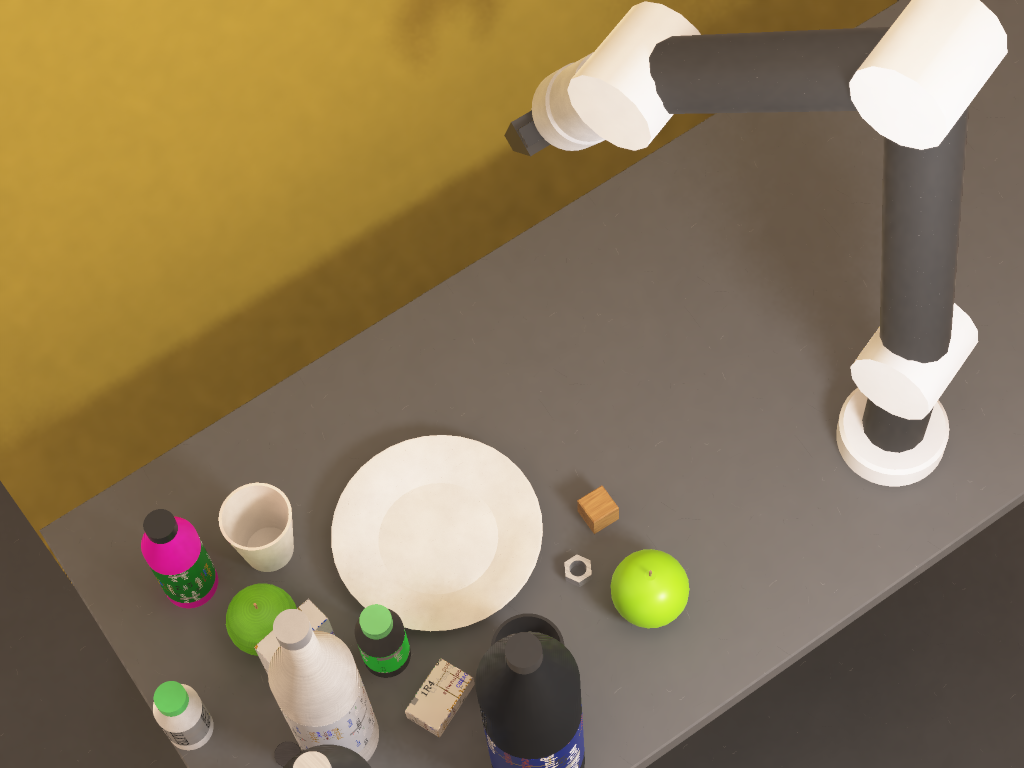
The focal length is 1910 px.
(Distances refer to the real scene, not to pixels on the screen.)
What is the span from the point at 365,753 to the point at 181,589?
0.241 metres

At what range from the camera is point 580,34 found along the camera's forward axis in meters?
2.147

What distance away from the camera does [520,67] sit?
2125 millimetres

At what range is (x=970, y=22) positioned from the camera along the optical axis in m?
1.409

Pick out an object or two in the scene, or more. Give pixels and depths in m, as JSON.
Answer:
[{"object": "cube", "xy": [598, 509], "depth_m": 1.890}, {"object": "coin", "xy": [285, 752], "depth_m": 1.821}]

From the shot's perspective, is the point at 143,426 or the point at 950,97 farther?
the point at 143,426

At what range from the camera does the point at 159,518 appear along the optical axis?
5.834 ft

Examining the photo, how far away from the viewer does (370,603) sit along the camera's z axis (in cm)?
186.6

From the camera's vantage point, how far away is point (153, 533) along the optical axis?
69.75 inches

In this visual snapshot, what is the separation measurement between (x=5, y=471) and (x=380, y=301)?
19.46 inches

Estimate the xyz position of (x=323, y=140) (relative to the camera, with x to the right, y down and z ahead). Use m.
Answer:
(-0.197, -0.255, 2.005)

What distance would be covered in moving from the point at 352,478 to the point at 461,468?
11.0cm

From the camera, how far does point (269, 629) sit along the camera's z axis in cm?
182.0

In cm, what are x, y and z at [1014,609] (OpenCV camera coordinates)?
(68.7, 30.8, 261.7)

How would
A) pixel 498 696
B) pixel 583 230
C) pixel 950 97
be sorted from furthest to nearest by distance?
pixel 583 230
pixel 498 696
pixel 950 97

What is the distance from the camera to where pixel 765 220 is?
2068 mm

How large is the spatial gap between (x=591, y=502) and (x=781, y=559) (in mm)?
195

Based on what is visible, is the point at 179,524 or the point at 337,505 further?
the point at 337,505
